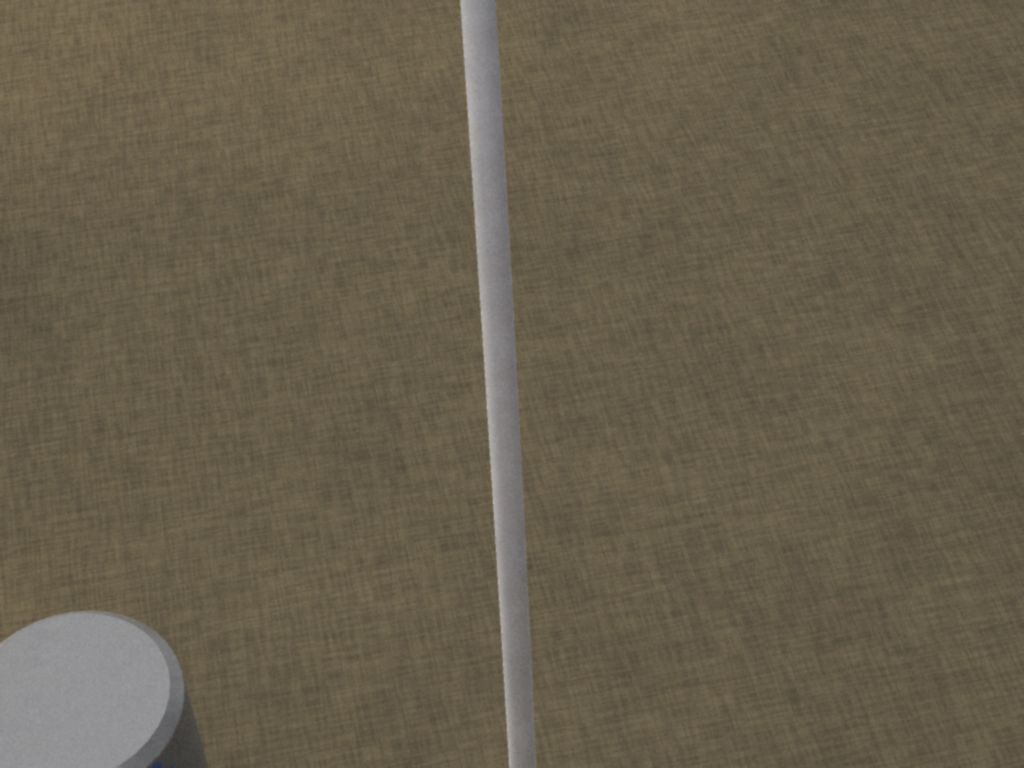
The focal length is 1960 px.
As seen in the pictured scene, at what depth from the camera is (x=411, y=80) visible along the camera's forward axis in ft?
3.35

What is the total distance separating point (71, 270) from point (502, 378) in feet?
1.77

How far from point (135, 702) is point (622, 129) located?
1.496ft

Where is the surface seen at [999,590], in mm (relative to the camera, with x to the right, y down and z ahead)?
(198, 84, 795)

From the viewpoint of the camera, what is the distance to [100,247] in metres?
0.94

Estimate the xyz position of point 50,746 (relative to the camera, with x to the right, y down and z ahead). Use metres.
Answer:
(-0.149, 0.117, 0.631)

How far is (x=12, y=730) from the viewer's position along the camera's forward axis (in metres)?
0.64

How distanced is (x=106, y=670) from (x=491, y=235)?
29.4 cm

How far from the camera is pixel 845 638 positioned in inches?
30.77

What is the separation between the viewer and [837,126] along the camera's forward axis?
0.99m

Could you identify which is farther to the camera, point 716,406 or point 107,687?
point 716,406

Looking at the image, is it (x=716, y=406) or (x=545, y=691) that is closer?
(x=545, y=691)

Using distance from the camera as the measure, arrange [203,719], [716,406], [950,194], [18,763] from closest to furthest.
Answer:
[18,763]
[203,719]
[716,406]
[950,194]

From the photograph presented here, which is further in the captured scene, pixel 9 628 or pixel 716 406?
pixel 716 406

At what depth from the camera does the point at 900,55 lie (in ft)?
3.35

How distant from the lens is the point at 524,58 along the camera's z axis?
1.03 m

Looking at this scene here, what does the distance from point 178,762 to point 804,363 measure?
361 millimetres

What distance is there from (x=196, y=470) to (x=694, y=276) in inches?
9.81

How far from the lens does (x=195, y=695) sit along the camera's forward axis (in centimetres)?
77.2

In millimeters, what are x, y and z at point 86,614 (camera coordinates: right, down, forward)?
(-145, 78, 665)

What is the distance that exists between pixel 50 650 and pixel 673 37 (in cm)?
52.7

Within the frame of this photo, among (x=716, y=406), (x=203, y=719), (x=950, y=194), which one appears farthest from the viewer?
(x=950, y=194)

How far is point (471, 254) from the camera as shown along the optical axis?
93.3cm
